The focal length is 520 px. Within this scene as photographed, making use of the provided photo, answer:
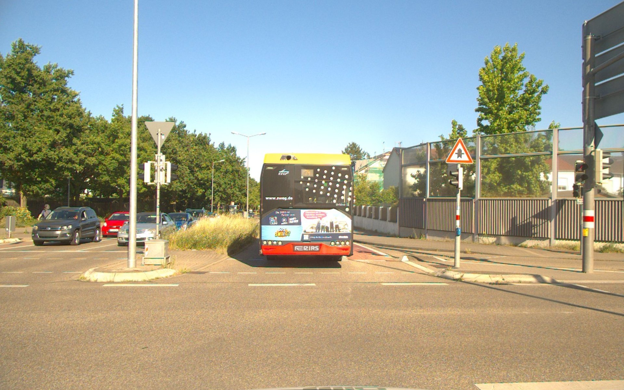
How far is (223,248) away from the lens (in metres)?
19.3

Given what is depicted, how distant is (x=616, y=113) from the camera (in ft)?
45.6

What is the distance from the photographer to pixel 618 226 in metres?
22.7

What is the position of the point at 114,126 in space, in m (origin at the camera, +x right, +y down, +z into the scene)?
(-20.33, -6.29, 52.74)

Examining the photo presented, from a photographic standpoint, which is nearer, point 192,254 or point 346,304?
point 346,304

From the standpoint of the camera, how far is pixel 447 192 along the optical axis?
29512mm

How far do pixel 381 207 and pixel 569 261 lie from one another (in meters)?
22.0

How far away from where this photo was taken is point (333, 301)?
9.19m

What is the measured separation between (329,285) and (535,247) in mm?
16783

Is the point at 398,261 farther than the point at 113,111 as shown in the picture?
No

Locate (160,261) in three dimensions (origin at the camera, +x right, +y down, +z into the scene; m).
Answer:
(-4.39, 1.87, 14.67)

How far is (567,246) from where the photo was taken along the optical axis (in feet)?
78.5

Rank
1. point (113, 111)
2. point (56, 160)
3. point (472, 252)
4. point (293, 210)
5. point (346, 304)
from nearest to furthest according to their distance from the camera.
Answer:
point (346, 304), point (293, 210), point (472, 252), point (56, 160), point (113, 111)

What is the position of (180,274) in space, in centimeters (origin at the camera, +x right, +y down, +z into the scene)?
(-335, 193, 1287)

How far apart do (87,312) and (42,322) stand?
82 centimetres

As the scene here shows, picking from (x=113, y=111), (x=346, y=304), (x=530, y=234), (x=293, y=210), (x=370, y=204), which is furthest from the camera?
(x=113, y=111)

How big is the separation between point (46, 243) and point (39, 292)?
45.7 feet

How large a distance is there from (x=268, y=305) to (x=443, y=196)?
22404 mm

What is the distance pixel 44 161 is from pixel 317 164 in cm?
3223

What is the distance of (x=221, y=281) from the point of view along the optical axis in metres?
12.0

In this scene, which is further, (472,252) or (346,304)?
(472,252)

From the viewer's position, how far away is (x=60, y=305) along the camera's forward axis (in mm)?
8725

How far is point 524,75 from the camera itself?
28.6 m
